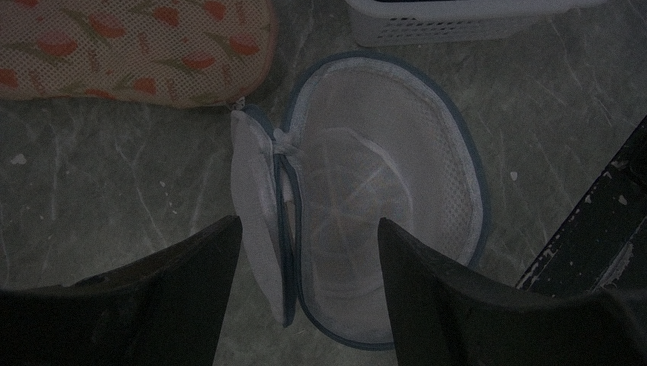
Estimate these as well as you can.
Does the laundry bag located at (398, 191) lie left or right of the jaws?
My answer: right.
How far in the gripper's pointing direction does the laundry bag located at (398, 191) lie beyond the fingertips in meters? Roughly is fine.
Estimated 0.13 m.
